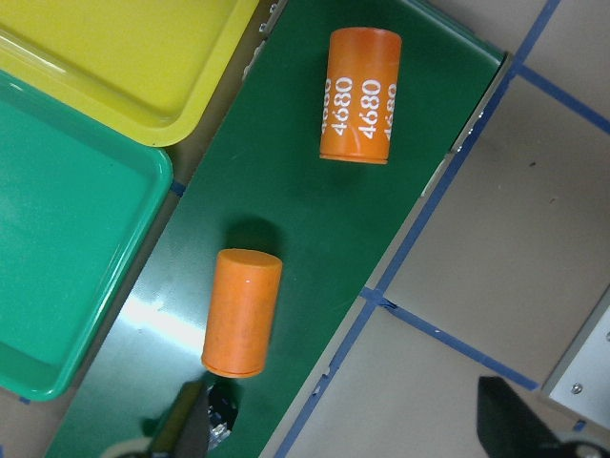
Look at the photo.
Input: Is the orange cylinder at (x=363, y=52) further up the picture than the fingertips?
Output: Yes.
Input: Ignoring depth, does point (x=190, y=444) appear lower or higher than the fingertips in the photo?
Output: In the photo, point (x=190, y=444) appears lower than the fingertips.
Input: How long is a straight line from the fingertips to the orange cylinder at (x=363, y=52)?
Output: The gap is 0.197m.
